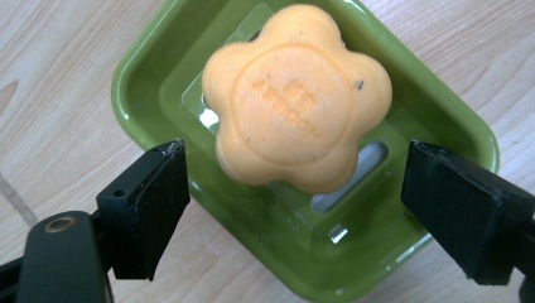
Question: Determine the 3D coordinates of the flower-shaped orange soap bar in the camera frame, defined as x right, y down, z forward, and express them in cm.
Answer: (0.9, -1.8, 8.2)

